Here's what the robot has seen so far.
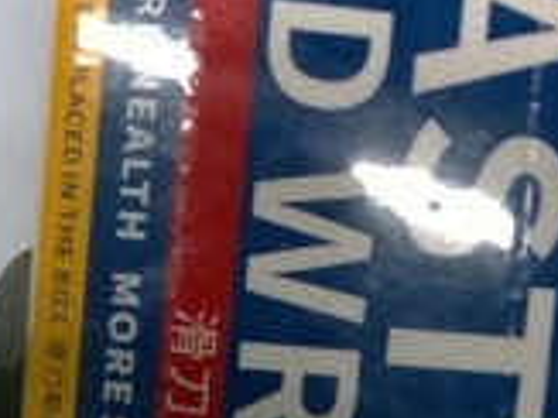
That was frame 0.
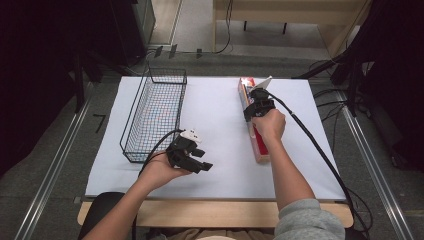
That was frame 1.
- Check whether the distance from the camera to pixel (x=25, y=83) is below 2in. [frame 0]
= No
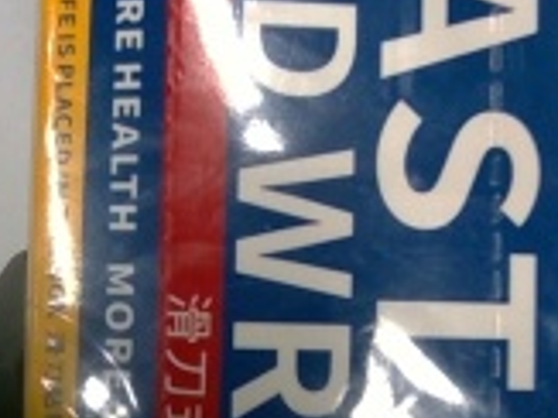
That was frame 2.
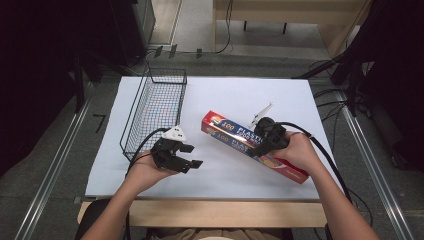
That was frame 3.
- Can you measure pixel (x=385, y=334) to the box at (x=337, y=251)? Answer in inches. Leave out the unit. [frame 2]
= 0.4
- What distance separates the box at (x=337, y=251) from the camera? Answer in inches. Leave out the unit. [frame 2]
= 2.8
